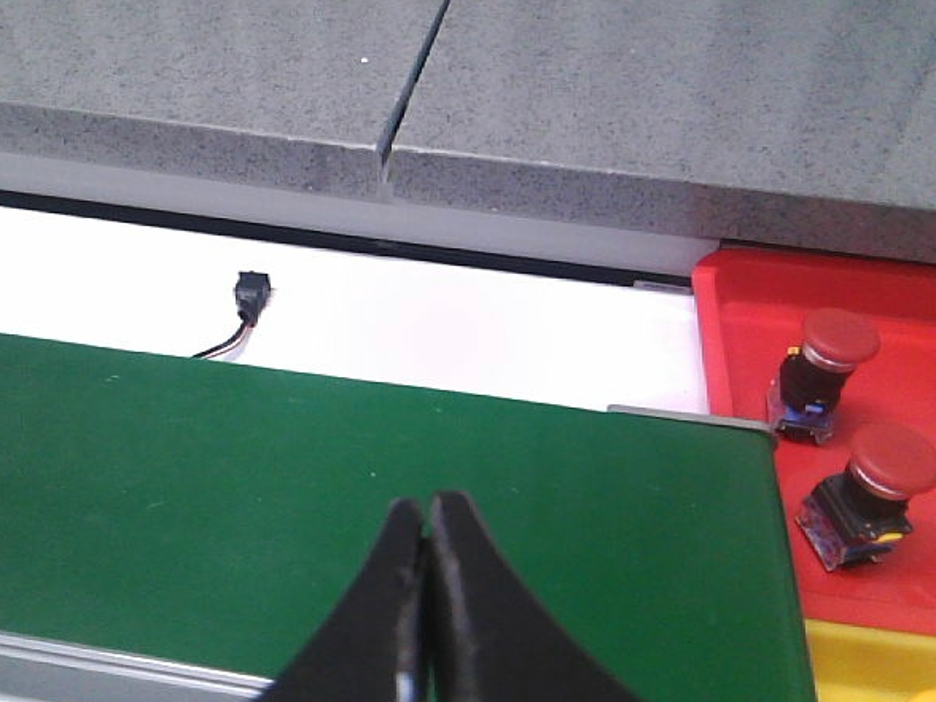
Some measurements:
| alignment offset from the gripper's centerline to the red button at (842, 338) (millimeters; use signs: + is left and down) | [-209, 67] |
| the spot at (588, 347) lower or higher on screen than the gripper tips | higher |
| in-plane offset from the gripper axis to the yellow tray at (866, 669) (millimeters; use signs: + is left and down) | [-194, 188] |
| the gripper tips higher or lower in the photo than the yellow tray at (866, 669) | higher |
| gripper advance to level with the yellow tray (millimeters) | 182 |
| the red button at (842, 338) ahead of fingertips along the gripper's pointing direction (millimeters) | 282 |
